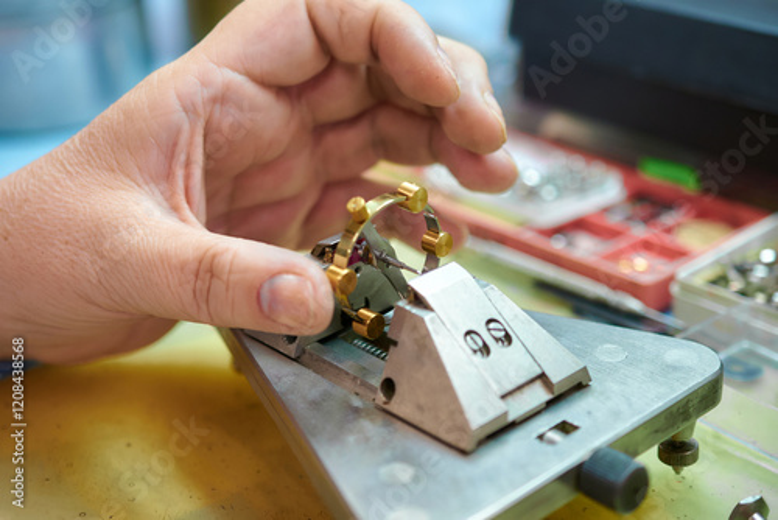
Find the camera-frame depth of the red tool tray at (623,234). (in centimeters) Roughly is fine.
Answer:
55 centimeters.
